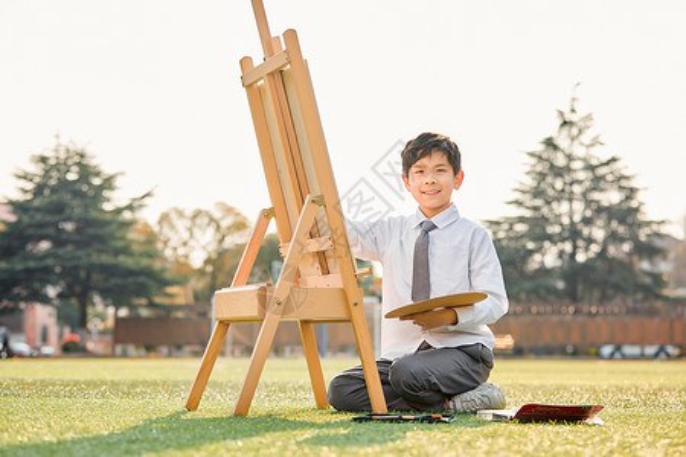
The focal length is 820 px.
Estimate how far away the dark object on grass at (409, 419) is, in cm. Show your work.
Edges: (351, 418), (454, 419)
Real span ≈ 38.5 cm
Apparent span = √((454 − 351)² + (419 − 418)²) = 103 px
Depth = focal length × real span / apparent span = 820 × 38.5 / 103 = 306.5 cm
